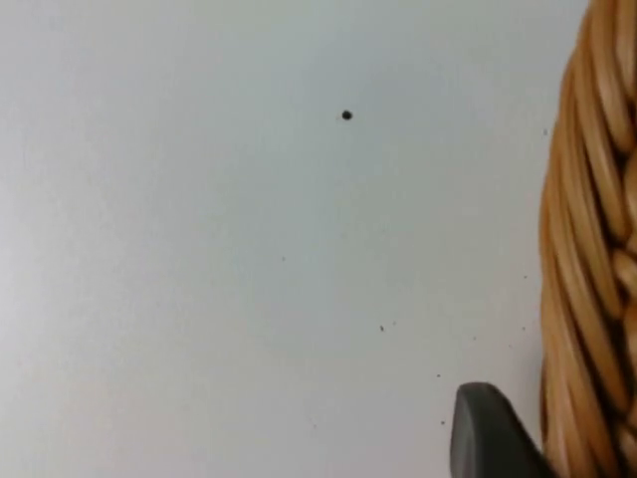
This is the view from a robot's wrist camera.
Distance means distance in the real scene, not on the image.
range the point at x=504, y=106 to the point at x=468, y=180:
1.9 cm
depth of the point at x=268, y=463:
14.8 cm
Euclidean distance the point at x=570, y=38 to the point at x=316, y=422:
10.6 cm
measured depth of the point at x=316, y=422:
14.7 cm
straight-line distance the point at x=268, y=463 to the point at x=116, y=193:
7.5 cm
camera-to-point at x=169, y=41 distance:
14.6 cm
